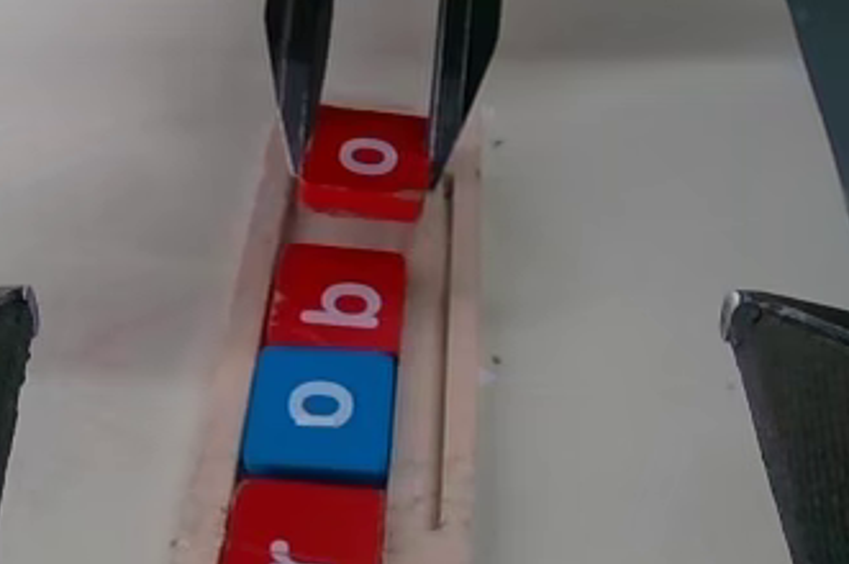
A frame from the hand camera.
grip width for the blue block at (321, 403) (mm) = 30
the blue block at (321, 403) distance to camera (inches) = 8.6
